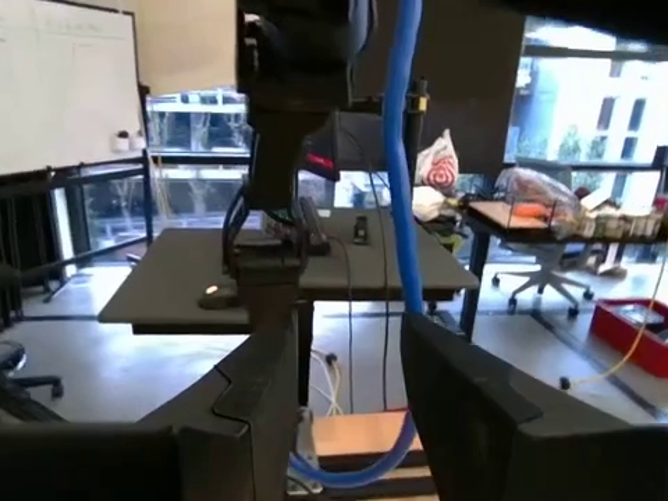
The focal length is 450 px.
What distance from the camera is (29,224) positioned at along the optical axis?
8.482 feet

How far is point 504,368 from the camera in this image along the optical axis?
7.6 centimetres

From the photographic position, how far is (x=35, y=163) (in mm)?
2391

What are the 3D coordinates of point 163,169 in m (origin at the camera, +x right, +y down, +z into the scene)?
(-1.233, -0.588, 3.176)

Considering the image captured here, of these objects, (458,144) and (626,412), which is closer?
(626,412)

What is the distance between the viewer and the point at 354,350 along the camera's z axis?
8.395 feet

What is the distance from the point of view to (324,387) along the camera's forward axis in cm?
218.2

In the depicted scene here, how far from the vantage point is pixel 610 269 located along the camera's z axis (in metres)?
3.665

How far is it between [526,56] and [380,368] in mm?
2574

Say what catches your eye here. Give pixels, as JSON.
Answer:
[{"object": "blue cord", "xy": [401, 167]}]

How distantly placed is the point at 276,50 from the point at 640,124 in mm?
4322

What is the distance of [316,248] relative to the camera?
1.035 metres

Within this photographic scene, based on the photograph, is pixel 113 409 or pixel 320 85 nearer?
pixel 320 85

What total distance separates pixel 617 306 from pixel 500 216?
1225mm

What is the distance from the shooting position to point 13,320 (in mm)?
2530

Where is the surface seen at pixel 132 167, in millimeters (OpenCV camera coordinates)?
(-1354, -557, 2942)

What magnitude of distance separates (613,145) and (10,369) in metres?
4.327

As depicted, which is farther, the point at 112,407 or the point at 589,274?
the point at 589,274
